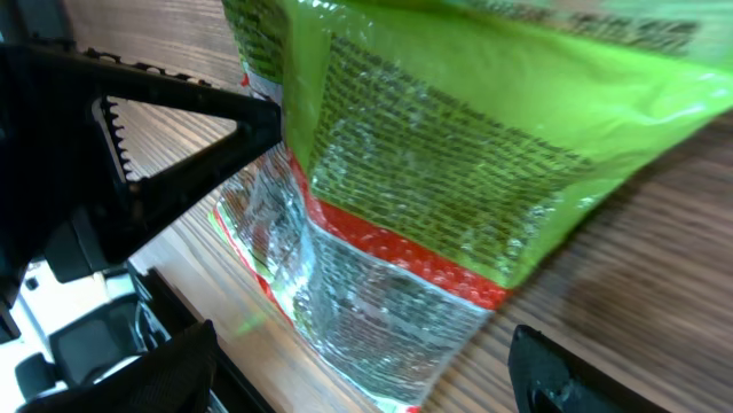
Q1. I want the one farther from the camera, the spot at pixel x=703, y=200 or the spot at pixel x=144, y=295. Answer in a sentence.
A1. I think the spot at pixel x=144, y=295.

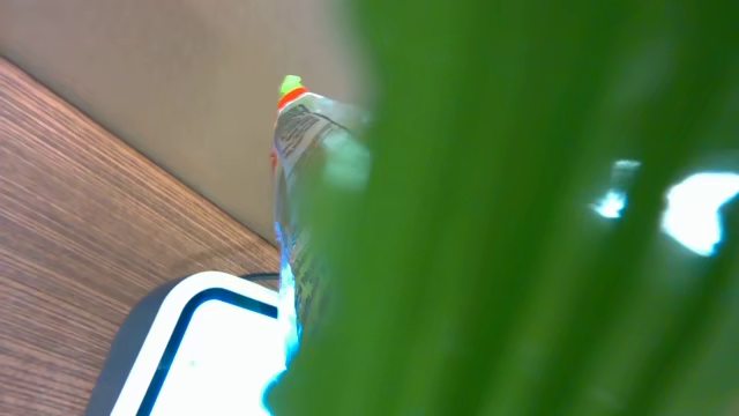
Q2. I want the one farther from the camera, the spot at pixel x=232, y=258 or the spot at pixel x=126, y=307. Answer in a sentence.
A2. I think the spot at pixel x=232, y=258.

